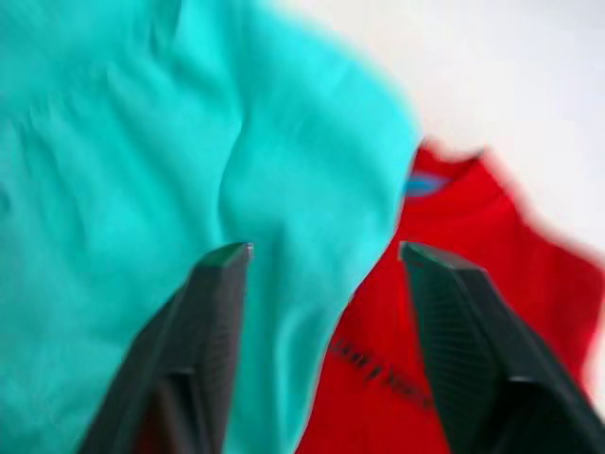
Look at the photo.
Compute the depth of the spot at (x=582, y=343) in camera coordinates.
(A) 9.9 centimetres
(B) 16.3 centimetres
B
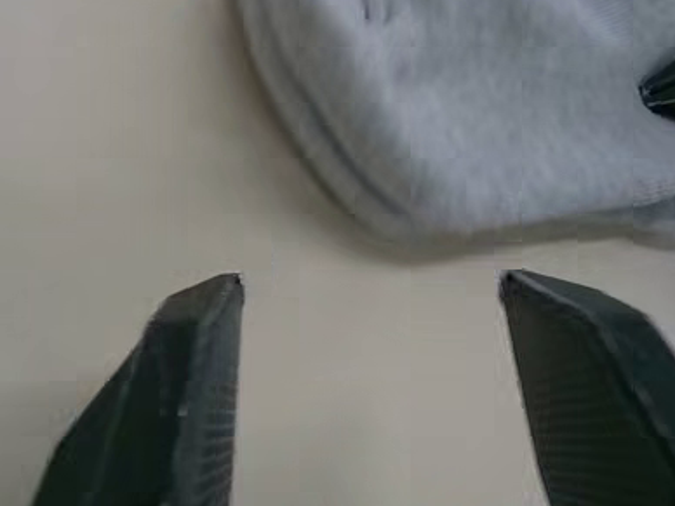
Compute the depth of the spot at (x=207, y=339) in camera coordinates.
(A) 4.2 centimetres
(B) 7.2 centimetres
B
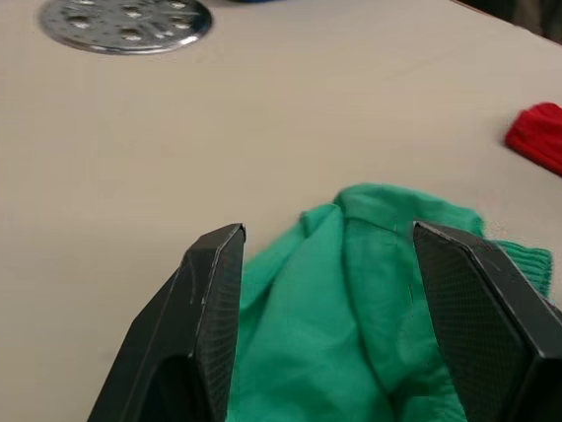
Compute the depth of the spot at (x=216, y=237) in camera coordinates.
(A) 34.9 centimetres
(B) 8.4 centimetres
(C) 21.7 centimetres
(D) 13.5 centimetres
B
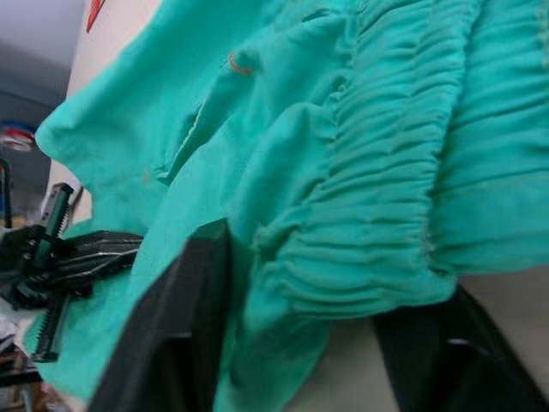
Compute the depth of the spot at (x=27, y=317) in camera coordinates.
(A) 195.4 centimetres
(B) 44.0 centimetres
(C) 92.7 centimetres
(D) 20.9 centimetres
D
